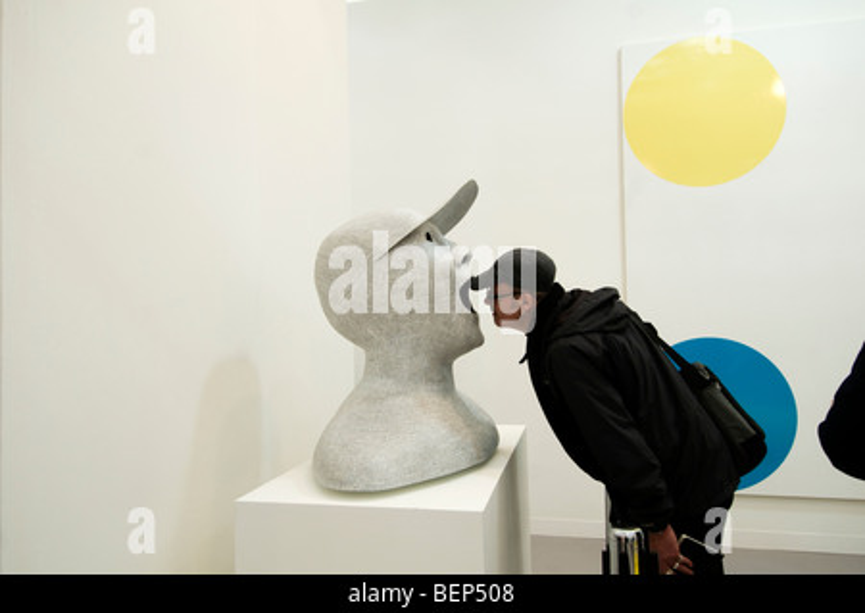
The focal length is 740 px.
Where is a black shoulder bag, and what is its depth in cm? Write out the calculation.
Location: (717, 406)
Edge pixels: (635, 314), (762, 460)
Apparent size = sqrt((762 - 635)^2 + (460 - 314)^2) = 194 px
Actual size: about 51.8 cm
Depth = focal length * actual size / apparent size = 740 * 51.8 / 194 = 197.6 cm
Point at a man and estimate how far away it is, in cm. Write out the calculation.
Location: (617, 408)
Edge pixels: (510, 254), (721, 569)
Apparent size = sqrt((721 - 510)^2 + (569 - 254)^2) = 379 px
Actual size: about 95.9 cm
Depth = focal length * actual size / apparent size = 740 * 95.9 / 379 = 187.2 cm
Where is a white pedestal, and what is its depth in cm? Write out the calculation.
Location: (393, 523)
Edge pixels: (235, 539), (527, 512)
Apparent size = sqrt((527 - 235)^2 + (539 - 512)^2) = 293 px
Actual size: about 70.1 cm
Depth = focal length * actual size / apparent size = 740 * 70.1 / 293 = 177.0 cm
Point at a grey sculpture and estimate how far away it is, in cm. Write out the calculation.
Location: (402, 350)
Edge pixels: (398, 485), (402, 212)
Apparent size = sqrt((402 - 398)^2 + (485 - 212)^2) = 273 px
Actual size: about 71.2 cm
Depth = focal length * actual size / apparent size = 740 * 71.2 / 273 = 193.0 cm
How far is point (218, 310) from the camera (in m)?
2.11
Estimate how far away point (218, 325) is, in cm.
211.1
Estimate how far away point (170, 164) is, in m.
1.93
